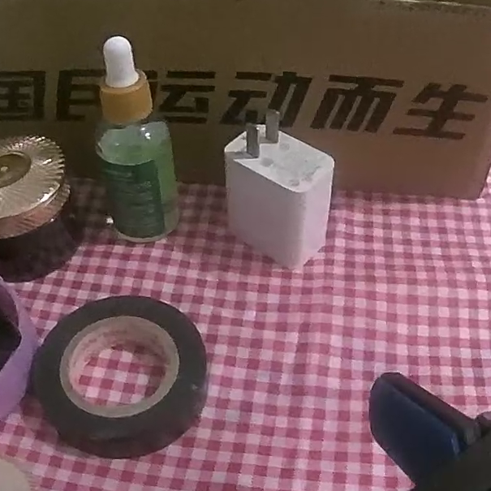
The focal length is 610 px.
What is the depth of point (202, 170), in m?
0.303
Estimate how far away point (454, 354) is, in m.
0.229
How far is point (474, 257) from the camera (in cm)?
26.2
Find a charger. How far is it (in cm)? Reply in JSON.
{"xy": [281, 197], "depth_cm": 24.4}
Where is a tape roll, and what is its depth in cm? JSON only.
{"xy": [120, 376], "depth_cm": 23.7}
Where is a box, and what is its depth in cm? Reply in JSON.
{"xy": [208, 88], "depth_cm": 26.5}
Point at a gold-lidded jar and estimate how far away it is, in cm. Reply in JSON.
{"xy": [15, 201], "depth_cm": 25.0}
